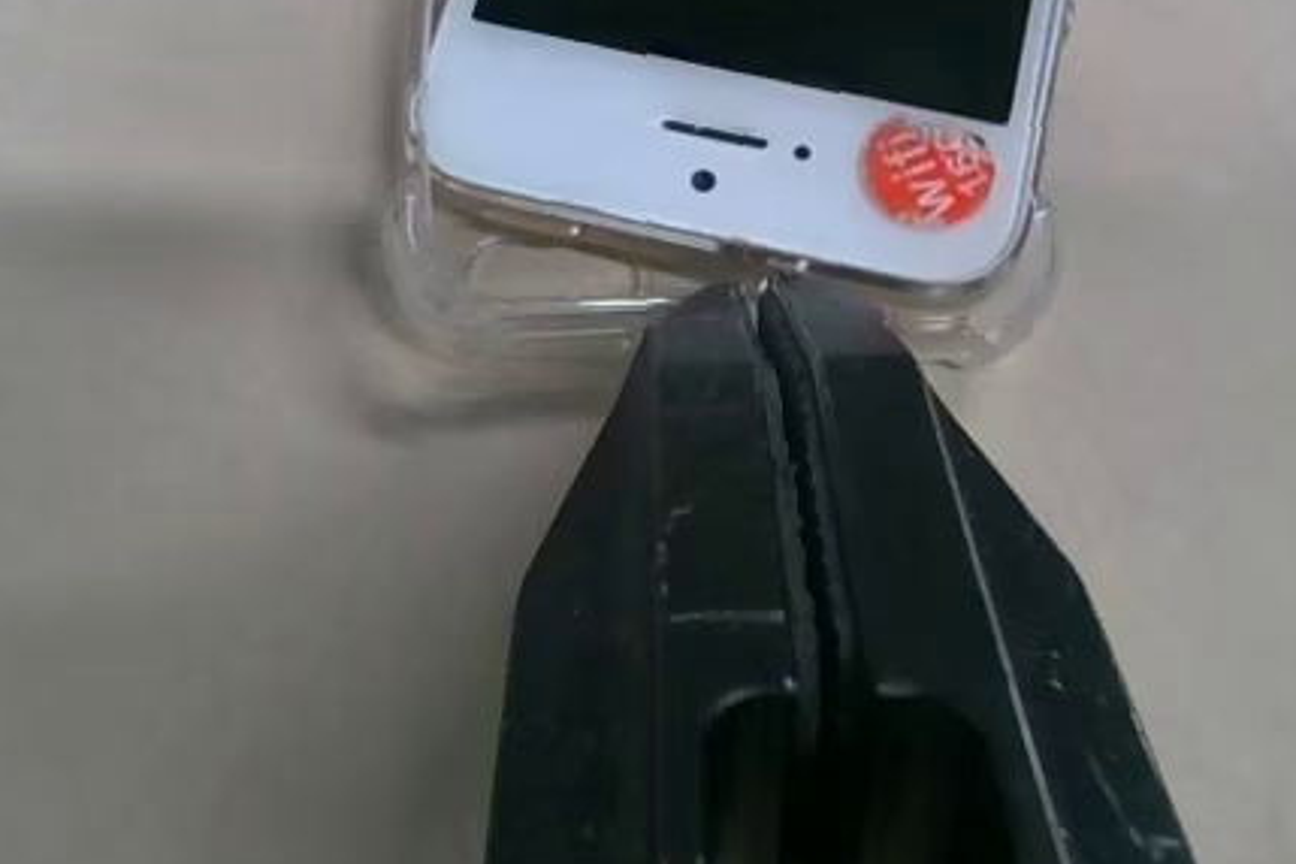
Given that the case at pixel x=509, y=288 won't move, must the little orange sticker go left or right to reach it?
left
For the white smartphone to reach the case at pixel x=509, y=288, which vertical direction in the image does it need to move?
down
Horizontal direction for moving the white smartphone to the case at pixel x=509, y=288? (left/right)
left
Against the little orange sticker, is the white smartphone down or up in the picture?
up
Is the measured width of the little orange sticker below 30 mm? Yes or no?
yes
